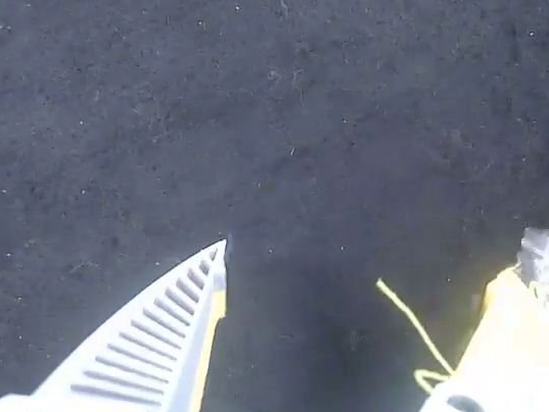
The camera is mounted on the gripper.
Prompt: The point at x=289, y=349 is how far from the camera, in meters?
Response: Approx. 0.195 meters.

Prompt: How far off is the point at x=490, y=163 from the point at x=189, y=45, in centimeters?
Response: Approx. 13.3 centimeters.

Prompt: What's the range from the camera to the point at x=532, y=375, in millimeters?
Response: Approx. 84 millimeters.

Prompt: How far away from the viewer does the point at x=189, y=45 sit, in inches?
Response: Approx. 7.5 inches.

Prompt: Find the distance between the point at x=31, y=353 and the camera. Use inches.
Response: Approx. 7.6 inches.

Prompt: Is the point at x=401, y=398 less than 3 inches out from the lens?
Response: No.

